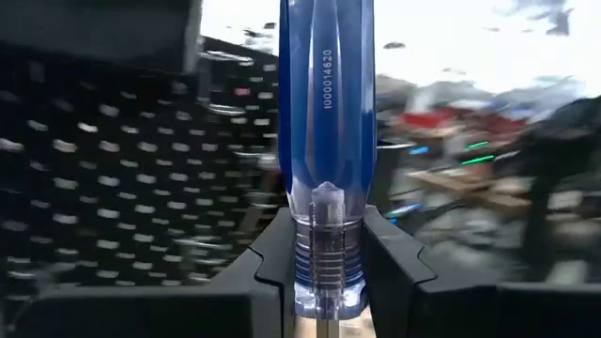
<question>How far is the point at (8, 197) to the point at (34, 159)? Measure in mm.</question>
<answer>26 mm</answer>
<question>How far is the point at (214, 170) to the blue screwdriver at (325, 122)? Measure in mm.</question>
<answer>200 mm</answer>
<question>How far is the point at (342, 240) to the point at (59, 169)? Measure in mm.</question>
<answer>200 mm</answer>
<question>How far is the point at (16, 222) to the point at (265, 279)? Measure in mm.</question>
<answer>211 mm</answer>
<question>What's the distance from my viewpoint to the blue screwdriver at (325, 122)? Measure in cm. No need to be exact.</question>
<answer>9 cm</answer>
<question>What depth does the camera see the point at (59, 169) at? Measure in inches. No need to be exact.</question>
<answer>8 in</answer>
